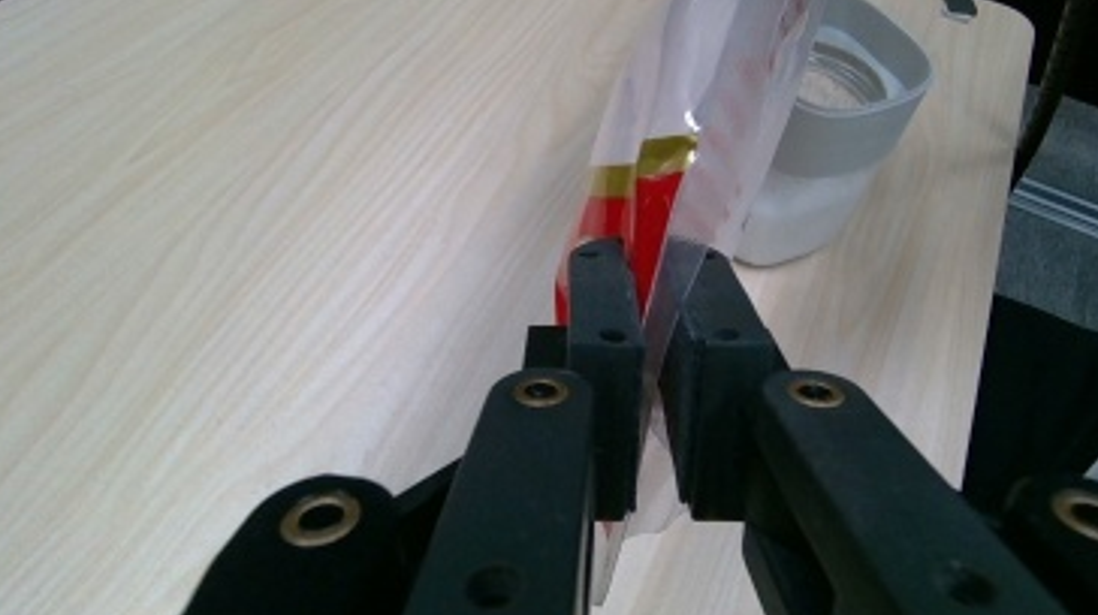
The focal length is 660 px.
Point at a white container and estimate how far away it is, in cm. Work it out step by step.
Position in the image: (870, 73)
Edges: (799, 253), (886, 19)
Size in pixels = √((886 - 799)² + (253 - 19)²) = 250 px
True size ≈ 11.0 cm
Depth = focal length × true size / size in pixels = 660 × 11.0 / 250 = 29.0 cm
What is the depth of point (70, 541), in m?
0.239
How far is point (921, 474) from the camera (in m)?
0.063
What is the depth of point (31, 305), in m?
0.290
